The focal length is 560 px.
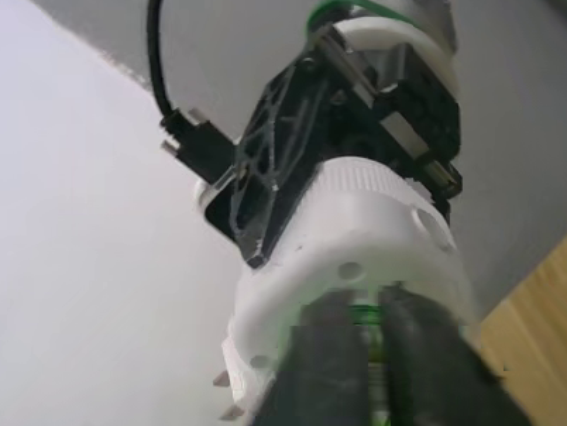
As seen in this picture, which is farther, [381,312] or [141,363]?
[141,363]

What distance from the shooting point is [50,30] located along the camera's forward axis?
0.609 meters

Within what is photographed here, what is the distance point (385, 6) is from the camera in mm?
227

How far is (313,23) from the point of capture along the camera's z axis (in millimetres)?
238

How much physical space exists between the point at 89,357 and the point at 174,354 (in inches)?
2.01

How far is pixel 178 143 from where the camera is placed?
0.742ft

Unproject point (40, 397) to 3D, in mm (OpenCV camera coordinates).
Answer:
(-102, 77, 234)

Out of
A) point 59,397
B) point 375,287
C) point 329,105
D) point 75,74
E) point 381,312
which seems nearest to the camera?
point 381,312

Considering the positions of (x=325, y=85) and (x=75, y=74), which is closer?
(x=325, y=85)

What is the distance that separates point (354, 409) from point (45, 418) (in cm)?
20.3

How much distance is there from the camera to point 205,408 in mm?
287

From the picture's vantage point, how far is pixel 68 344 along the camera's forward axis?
0.268 meters

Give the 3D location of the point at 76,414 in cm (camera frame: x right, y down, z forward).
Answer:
(-8.9, 8.6, 23.8)

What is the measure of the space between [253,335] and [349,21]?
134 mm

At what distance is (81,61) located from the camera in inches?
23.24

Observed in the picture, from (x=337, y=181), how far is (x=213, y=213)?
0.108 metres

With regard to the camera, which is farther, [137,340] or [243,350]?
[137,340]

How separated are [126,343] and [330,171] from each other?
0.641ft

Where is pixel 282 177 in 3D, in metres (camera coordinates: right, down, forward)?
(0.000, -0.009, 0.137)

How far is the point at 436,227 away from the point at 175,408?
0.195 metres

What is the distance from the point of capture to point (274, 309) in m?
0.122

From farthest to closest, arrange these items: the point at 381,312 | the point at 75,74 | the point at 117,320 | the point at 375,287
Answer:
1. the point at 75,74
2. the point at 117,320
3. the point at 375,287
4. the point at 381,312

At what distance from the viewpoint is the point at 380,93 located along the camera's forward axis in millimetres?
177
